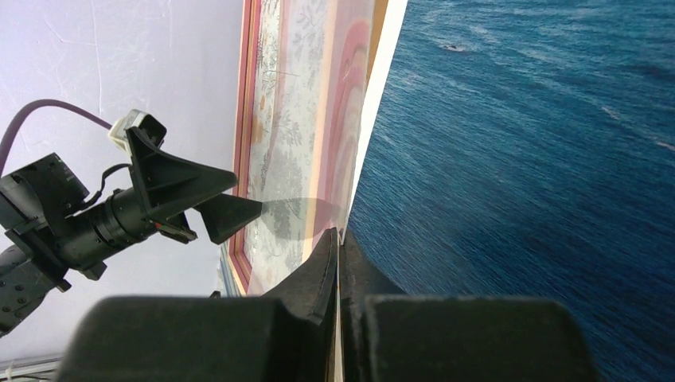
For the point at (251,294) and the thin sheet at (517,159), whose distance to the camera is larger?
point at (251,294)

